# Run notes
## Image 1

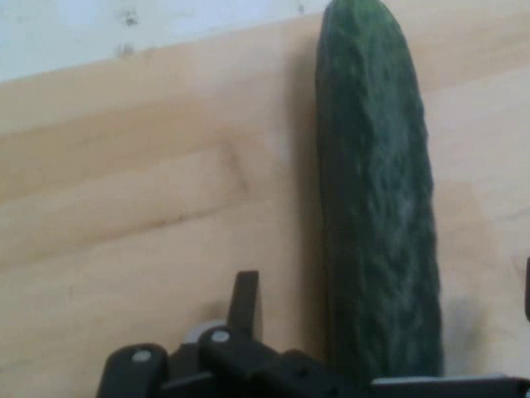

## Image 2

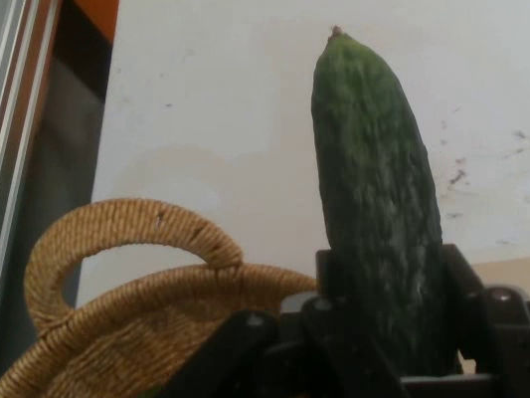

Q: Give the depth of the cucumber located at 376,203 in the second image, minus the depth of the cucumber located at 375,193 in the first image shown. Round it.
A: -3 centimeters
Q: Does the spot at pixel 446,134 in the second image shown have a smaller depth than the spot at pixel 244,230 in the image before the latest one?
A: No
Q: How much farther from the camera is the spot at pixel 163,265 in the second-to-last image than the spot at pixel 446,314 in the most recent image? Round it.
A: 6 centimeters
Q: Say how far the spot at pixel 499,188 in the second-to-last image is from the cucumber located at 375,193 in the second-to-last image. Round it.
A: 7 centimeters
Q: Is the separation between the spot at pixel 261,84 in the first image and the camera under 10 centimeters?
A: No
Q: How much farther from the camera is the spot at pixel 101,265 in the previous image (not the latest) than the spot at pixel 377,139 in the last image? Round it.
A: 5 centimeters
